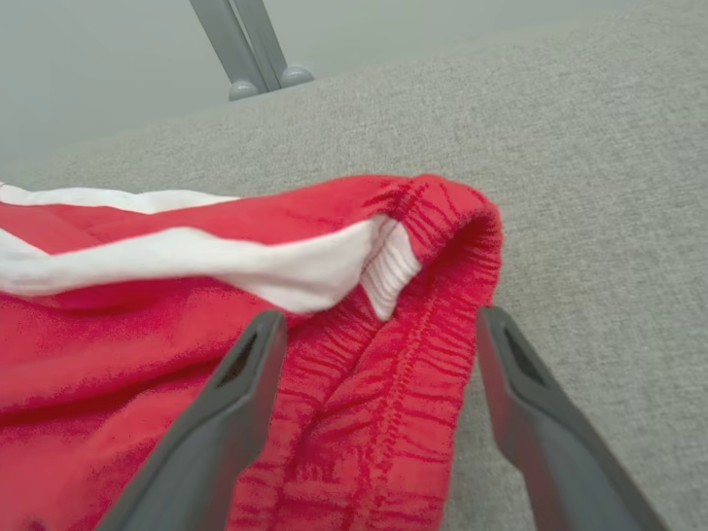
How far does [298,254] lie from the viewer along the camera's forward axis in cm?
12.0

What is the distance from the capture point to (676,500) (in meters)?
0.110

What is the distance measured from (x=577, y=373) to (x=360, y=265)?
70 millimetres

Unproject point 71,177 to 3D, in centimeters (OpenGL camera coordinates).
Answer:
(-16.7, 5.2, -28.4)

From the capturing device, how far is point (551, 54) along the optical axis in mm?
248

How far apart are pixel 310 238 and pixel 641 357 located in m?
0.098

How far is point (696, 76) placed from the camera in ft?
0.679

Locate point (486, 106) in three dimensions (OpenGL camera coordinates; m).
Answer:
(0.063, 0.075, -0.227)

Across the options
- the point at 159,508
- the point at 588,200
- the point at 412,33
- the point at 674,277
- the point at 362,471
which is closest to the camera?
the point at 159,508

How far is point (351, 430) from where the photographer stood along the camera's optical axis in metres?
0.118

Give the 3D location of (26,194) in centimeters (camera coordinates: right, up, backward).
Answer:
(-17.2, 3.7, -25.2)

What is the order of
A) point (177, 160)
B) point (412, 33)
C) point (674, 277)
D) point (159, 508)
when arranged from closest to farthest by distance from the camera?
point (159, 508) → point (674, 277) → point (177, 160) → point (412, 33)

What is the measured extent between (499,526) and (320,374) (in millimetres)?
58

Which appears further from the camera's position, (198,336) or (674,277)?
(674,277)

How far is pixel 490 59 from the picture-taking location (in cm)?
26.0

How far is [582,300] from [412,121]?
0.410 feet

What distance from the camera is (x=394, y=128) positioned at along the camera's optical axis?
0.232m

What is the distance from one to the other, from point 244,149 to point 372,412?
0.177m

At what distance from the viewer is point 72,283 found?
0.143 meters

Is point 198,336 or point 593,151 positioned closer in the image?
point 198,336

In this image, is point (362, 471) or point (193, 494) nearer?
point (193, 494)

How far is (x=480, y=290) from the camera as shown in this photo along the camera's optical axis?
0.129 meters

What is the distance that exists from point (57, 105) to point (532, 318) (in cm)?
66.8
